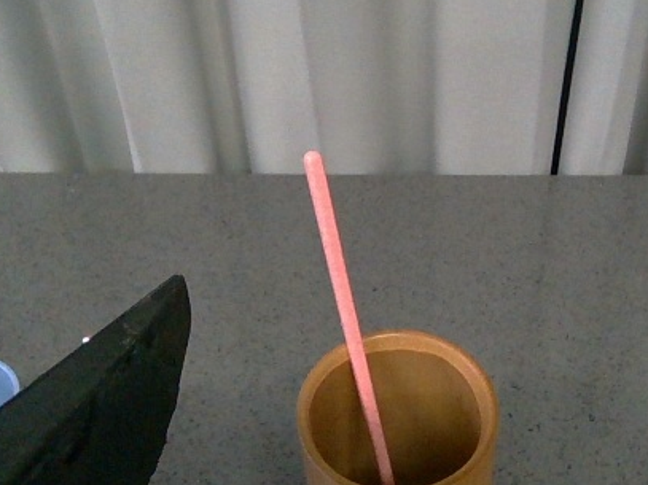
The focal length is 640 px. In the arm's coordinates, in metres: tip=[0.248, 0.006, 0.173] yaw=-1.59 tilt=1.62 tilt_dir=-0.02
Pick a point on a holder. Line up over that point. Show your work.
Holder: at (397, 439)
Going straight down, the gripper lands: below the image
Gap right in the image ≈ -0.009 m
Gap up in the image ≈ 0.133 m
Image right, in the arm's axes = (cos(yaw), sin(yaw)) = (cos(-1.59), sin(-1.59)) = (-0.019, -1.000)
Image up, in the arm's axes = (-sin(yaw), cos(yaw)) = (1.000, -0.019)
Move = gap right * image right + gap up * image up = -0.009 * (-0.019, -1.000) + 0.133 * (1.000, -0.019) = (0.133, 0.006) m
New position = tip + move = (0.248, 0.006) + (0.133, 0.006) = (0.381, 0.012) m
Length of the move = sqrt(0.133^2 + 0.006^2) = 0.133 m
Lined up to begin with (within 0.02 m)? 0.133 >= 0.02, so no
